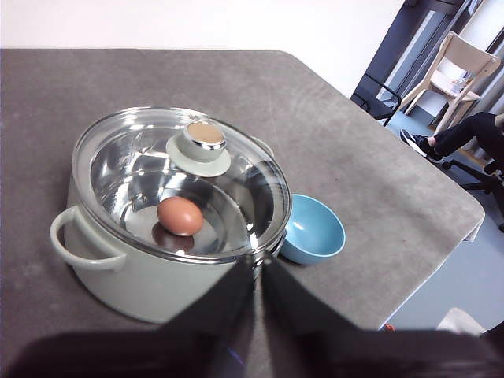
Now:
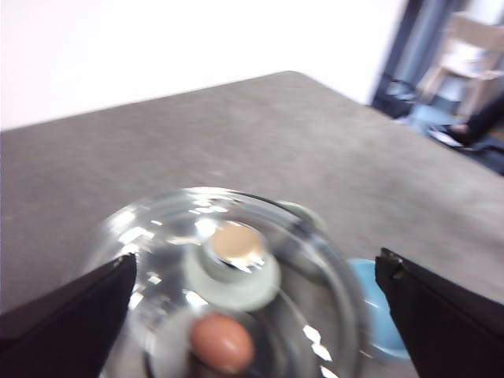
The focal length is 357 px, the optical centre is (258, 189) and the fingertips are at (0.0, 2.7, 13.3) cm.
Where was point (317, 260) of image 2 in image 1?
[260, 167]
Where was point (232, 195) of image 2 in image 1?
[209, 118]
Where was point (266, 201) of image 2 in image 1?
[233, 129]
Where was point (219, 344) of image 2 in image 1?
[179, 215]
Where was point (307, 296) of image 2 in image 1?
[247, 199]
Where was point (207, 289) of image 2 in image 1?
[179, 161]
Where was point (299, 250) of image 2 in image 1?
[250, 165]
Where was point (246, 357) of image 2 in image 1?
[197, 228]
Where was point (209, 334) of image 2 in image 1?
[173, 208]
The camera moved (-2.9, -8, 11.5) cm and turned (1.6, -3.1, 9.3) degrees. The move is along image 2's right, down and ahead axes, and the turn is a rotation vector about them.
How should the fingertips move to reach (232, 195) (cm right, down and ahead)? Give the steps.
Same point in image 1: (209, 118)
Lens distortion: small
Corrected for the turn = (209, 118) rotated by (-1.6, 3.1, -9.3) degrees = (219, 136)
Disparity in y = 136 - 195 = -59 px
Pixels from centre = 136 - 189 = -53 px
Depth = (focal length · move down - pixels from centre · move ahead) / disparity = (357 · (-8) - (-53) · 11.5) / (-59) = (-2856 - (-609.5)) / (-59) = -2246.5 / (-59) = 38.1 cm
Right of the camera = (x - centre x) · depth / focal length = (232 - 258) · 38.1 / 357 = -2.8 cm
Down from the camera = (y - centre y) · depth / focal length = (195 - 189) · 38.1 / 357 = 0.6 cm
From the fingertips = (right, down, depth) - fingertips = (-2.8, 0.6, 38.1) - (0.0, 2.7, 13.3) = (-2.8, -2.1, 24.8) cm
Would closing now pinch that exact spot? no
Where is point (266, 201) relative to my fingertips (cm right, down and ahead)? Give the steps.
Same point in image 1: (233, 129)
Lens distortion: small
Corrected for the turn = (233, 129) rotated by (-1.6, 3.1, -9.3) degrees = (244, 143)
Disparity in y = 143 - 201 = -58 px
Pixels from centre = 143 - 189 = -46 px
Depth = (focal length · move down - pixels from centre · move ahead) / disparity = (357 · (-8) - (-46) · 11.5) / (-58) = (-2856 - (-529)) / (-58) = -2327 / (-58) = 40.1 cm
Right of the camera = (x - centre x) · depth / focal length = (266 - 258) · 40.1 / 357 = 0.9 cm
Down from the camera = (y - centre y) · depth / focal length = (201 - 189) · 40.1 / 357 = 1.3 cm
From the fingertips = (right, down, depth) - fingertips = (0.9, 1.3, 40.1) - (0.0, 2.7, 13.3) = (0.9, -1.4, 26.8) cm
Would closing now pinch that exact spot? no
